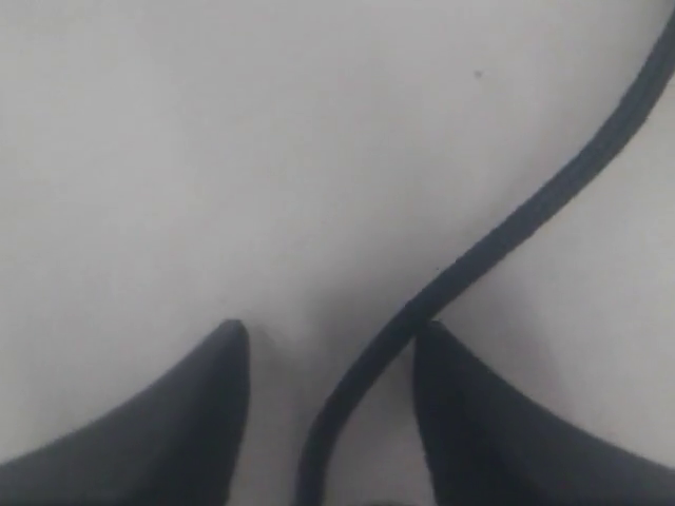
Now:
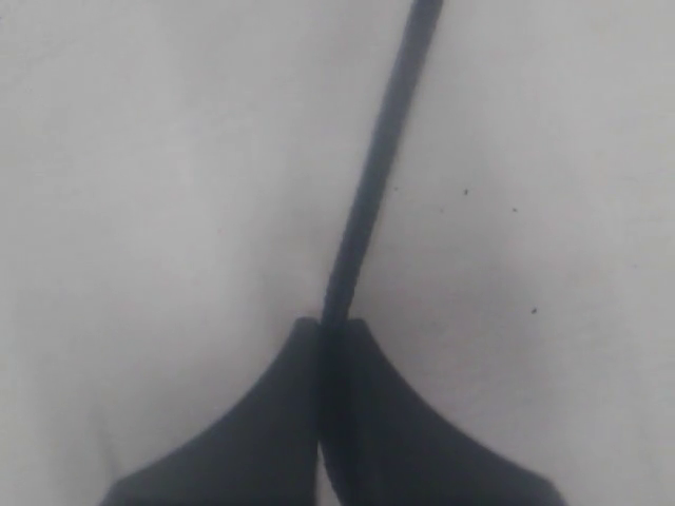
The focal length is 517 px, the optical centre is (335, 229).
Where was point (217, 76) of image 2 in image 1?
[188, 272]
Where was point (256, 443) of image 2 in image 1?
on the gripper
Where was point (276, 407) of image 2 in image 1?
on the gripper
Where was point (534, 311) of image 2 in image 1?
hidden
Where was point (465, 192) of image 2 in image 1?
hidden
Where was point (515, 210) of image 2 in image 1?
hidden
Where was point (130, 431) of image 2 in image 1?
out of view
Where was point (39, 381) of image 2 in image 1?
out of view
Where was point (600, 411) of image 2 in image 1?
out of view
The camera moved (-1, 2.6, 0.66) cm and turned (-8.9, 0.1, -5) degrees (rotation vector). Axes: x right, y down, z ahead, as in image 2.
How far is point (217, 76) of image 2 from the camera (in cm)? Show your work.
In image 1: (188, 272)
Lens distortion: small
With the camera's turn undone = (188, 272) rotated by (8.9, -0.1, 5) degrees = (187, 179)
Disparity in y = 179 - 76 = 103 px
Pixels from centre = 179 - 229 = -50 px
Depth = (focal length * move down - pixels from centre * move ahead) / disparity = (517 * 2.6 - (-50) * 0.66) / 103 = (1344.2 - (-33)) / 103 = 1377.2 / 103 = 13.4 cm
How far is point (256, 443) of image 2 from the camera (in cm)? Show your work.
In image 1: it moves with the camera, so can't triangulate
Depth ≈ 6.7 cm
